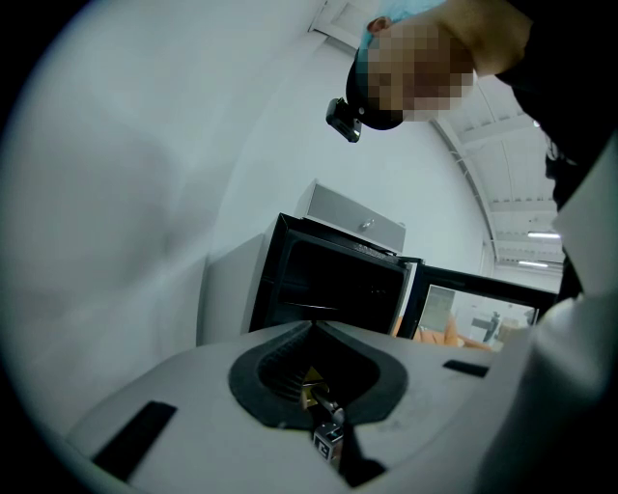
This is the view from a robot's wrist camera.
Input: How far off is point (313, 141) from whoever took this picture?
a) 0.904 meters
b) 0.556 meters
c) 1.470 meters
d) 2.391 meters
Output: b)
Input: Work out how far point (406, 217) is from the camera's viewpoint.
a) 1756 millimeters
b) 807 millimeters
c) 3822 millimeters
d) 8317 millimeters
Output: b)
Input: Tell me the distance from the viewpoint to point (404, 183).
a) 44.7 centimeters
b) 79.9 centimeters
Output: b)
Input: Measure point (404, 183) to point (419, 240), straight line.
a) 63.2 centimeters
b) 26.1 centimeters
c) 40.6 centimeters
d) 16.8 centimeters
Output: c)
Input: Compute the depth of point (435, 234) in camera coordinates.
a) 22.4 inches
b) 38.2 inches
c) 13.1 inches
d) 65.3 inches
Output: b)
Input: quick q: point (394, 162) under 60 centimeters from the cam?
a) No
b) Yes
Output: a)
